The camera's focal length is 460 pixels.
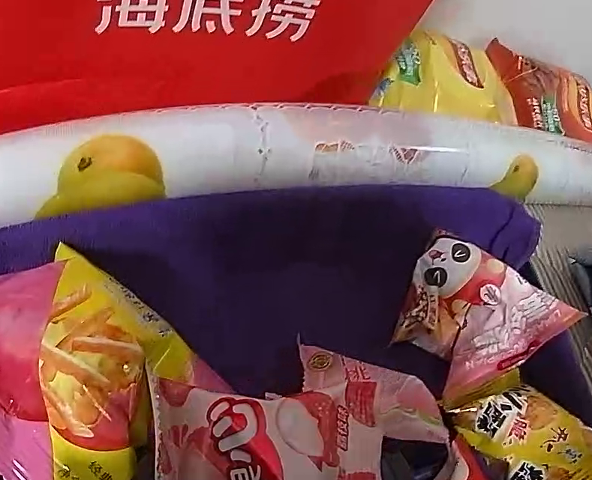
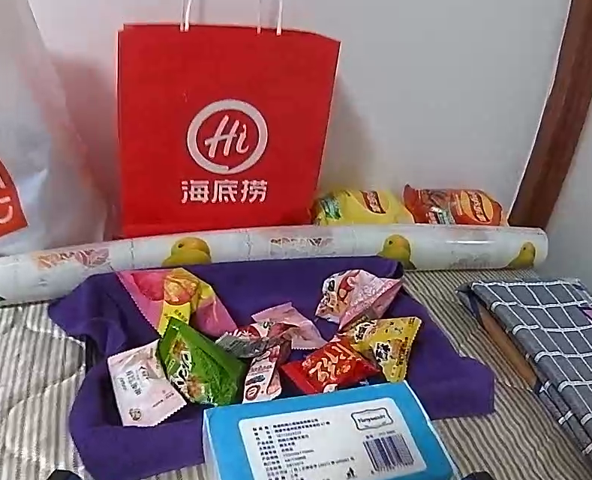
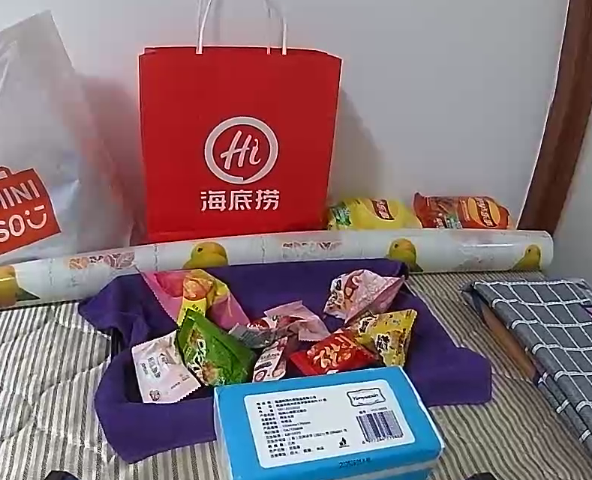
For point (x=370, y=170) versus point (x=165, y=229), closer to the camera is point (x=165, y=229).
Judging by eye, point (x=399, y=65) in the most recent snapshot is 0.66 m from the camera.
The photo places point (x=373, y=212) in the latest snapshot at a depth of 0.68 m.
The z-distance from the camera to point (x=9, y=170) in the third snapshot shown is 0.43 m.
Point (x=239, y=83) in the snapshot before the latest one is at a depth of 0.46 m.
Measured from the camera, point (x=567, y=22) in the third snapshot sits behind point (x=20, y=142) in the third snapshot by 0.26 m.
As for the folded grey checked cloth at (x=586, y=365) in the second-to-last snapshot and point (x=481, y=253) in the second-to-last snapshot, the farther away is point (x=481, y=253) in the second-to-last snapshot.
